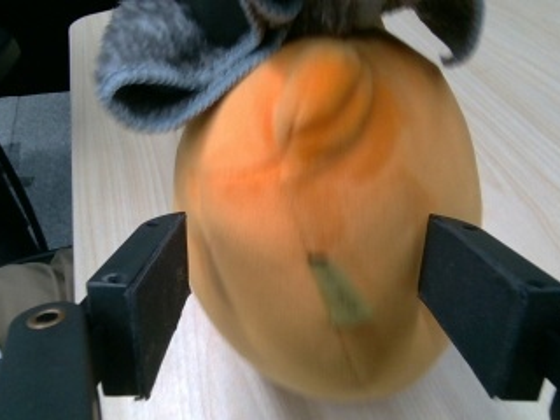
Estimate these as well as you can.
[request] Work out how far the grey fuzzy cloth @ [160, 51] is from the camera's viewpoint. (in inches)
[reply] 4.1 inches.
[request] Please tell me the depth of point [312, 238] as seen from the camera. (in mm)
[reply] 92 millimetres.
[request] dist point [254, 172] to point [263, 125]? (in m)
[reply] 0.014 metres.
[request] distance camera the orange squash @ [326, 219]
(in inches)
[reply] 3.9 inches.
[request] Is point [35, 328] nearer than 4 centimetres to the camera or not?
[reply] No.
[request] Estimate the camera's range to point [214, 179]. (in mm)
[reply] 116 millimetres.
